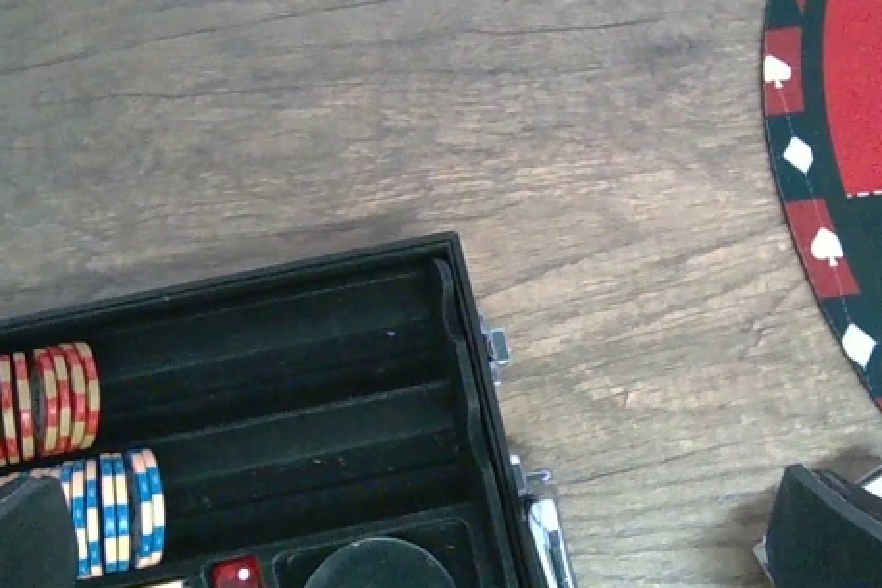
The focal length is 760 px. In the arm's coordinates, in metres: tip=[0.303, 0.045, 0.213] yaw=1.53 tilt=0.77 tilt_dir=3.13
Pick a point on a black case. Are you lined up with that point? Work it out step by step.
Black case: pixel (314, 409)
Going straight down, the gripper lands at: (441, 511)
Gap right in the image ≈ -0.045 m
Gap up in the image ≈ 0.035 m
Image right, in the arm's axes = (cos(yaw), sin(yaw)) = (cos(1.53), sin(1.53)) = (0.041, 0.999)
Image up, in the arm's axes = (-sin(yaw), cos(yaw)) = (-0.999, 0.041)
Move = gap right * image right + gap up * image up = -0.045 * (0.041, 0.999) + 0.035 * (-0.999, 0.041) = (-0.037, -0.044) m
Goal = tip + move = (0.303, 0.045) + (-0.037, -0.044) = (0.266, 0.001) m
Distance to move = sqrt((-0.037)^2 + (-0.044)^2) = 0.057 m
Lined up (within 0.02 m)? 0.057 >= 0.02, so no
